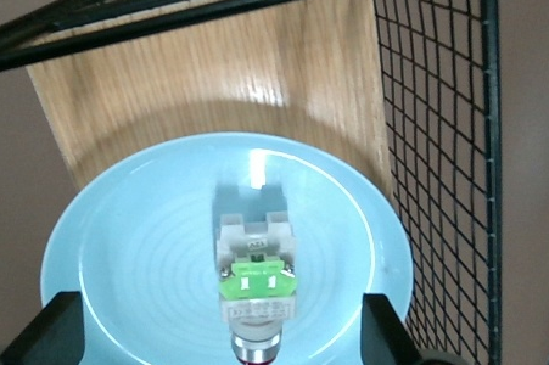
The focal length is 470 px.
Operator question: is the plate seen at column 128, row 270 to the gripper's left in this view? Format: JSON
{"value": true}
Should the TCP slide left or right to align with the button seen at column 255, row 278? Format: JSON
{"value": "right"}
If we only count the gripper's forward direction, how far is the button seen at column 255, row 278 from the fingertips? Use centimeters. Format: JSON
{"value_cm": 5.3}
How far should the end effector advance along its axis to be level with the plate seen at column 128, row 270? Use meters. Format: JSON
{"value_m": 0.082}
